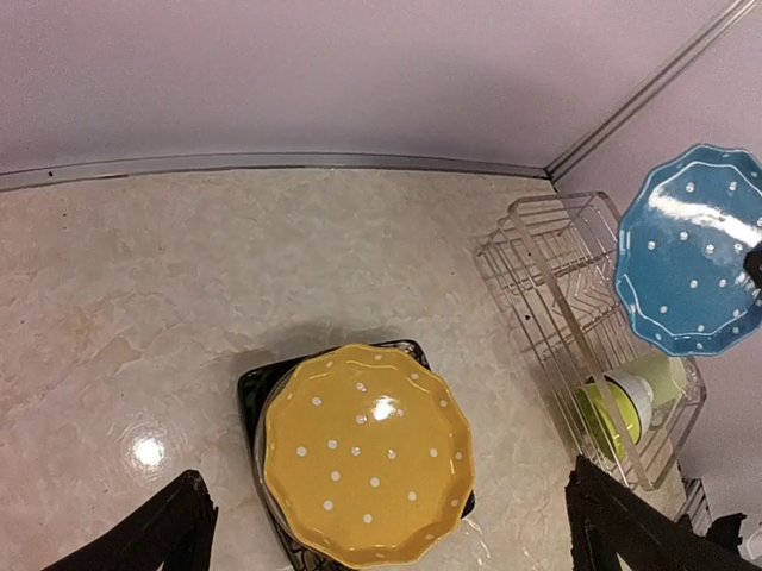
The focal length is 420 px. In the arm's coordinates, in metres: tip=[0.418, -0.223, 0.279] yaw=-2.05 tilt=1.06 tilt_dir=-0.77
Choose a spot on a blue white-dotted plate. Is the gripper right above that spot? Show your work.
Blue white-dotted plate: at (692, 225)
Spot straight below the gripper: (236, 500)
Gap right in the image ≈ 0.301 m
Gap up in the image ≈ 0.189 m
Image right, in the arm's axes = (cos(yaw), sin(yaw)) = (cos(-2.05), sin(-2.05)) = (-0.461, -0.887)
Image up, in the arm's axes = (-sin(yaw), cos(yaw)) = (0.887, -0.461)
Move = gap right × image right + gap up × image up = 0.301 × (-0.461, -0.887) + 0.189 × (0.887, -0.461) = (0.029, -0.354) m
New position = tip + move = (0.418, -0.223) + (0.029, -0.354) = (0.447, -0.577) m
Distance to move = √(0.029² + (-0.354)²) = 0.355 m
Lined up (within 0.02 m)? 0.355 ≥ 0.02, so no
